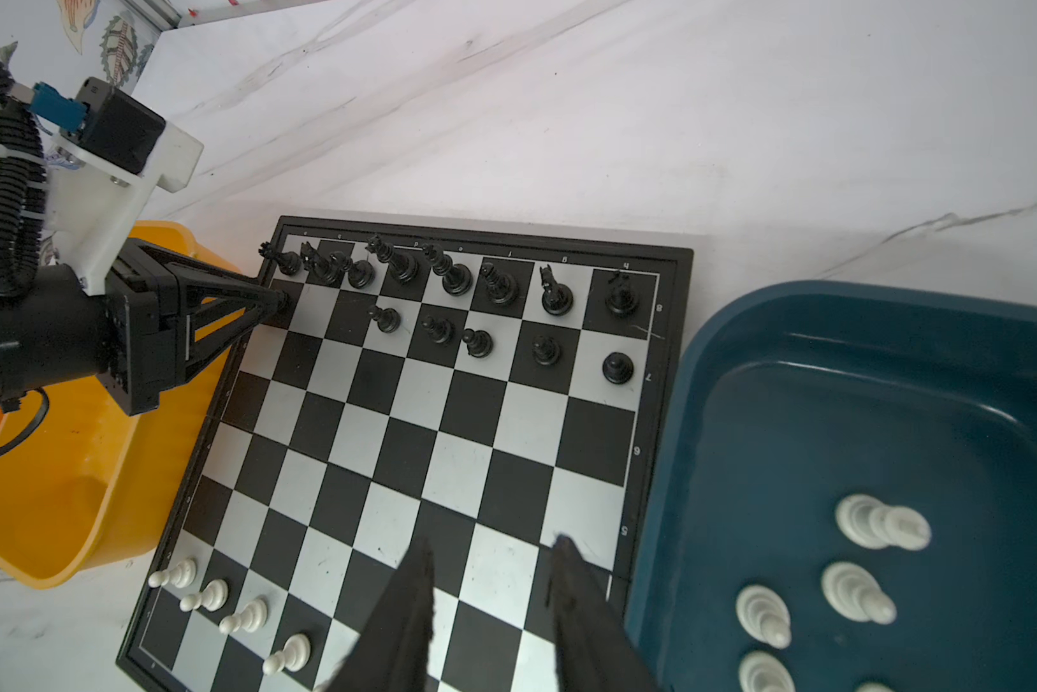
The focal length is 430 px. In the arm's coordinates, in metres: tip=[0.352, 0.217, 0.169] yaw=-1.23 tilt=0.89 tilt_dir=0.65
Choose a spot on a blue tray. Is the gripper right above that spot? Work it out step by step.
Blue tray: pixel (925, 401)
Spot straight below the gripper: (579, 518)
Offset right in the image ≈ 0.156 m
Offset up in the image ≈ 0.045 m
Image right, in the arm's axes = (cos(yaw), sin(yaw)) = (cos(-1.23), sin(-1.23)) = (0.334, -0.942)
Image up, in the arm's axes = (-sin(yaw), cos(yaw)) = (0.942, 0.334)
Move = offset right × image right + offset up × image up = 0.156 × (0.334, -0.942) + 0.045 × (0.942, 0.334) = (0.094, -0.132) m
New position = tip + move = (0.352, 0.217) + (0.094, -0.132) = (0.446, 0.085) m
Length of the move = √(0.094² + (-0.132)²) = 0.162 m
Lined up (within 0.02 m)? 0.162 ≥ 0.02, so no
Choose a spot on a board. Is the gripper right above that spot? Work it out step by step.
Board: pixel (373, 438)
Spot straight below the gripper: (579, 518)
Offset right in the image ≈ -0.124 m
Offset up in the image ≈ 0.043 m
Image right, in the arm's axes = (cos(yaw), sin(yaw)) = (cos(-1.23), sin(-1.23)) = (0.334, -0.942)
Image up, in the arm's axes = (-sin(yaw), cos(yaw)) = (0.942, 0.334)
Move = offset right × image right + offset up × image up = -0.124 × (0.334, -0.942) + 0.043 × (0.942, 0.334) = (-0.001, 0.131) m
New position = tip + move = (0.352, 0.217) + (-0.001, 0.131) = (0.351, 0.348) m
Length of the move = √((-0.001)² + 0.131²) = 0.131 m
Lined up (within 0.02 m)? 0.131 ≥ 0.02, so no
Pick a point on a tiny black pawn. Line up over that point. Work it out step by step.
Tiny black pawn: pixel (479, 342)
Spot straight below the gripper: (579, 518)
Offset right in the image ≈ -0.047 m
Offset up in the image ≈ 0.088 m
Image right, in the arm's axes = (cos(yaw), sin(yaw)) = (cos(-1.23), sin(-1.23)) = (0.334, -0.942)
Image up, in the arm's axes = (-sin(yaw), cos(yaw)) = (0.942, 0.334)
Move = offset right × image right + offset up × image up = -0.047 × (0.334, -0.942) + 0.088 × (0.942, 0.334) = (0.067, 0.074) m
New position = tip + move = (0.352, 0.217) + (0.067, 0.074) = (0.419, 0.291) m
Length of the move = √(0.067² + 0.074²) = 0.100 m
Lined up before moving (within 0.02 m)? 0.100 ≥ 0.02, so no
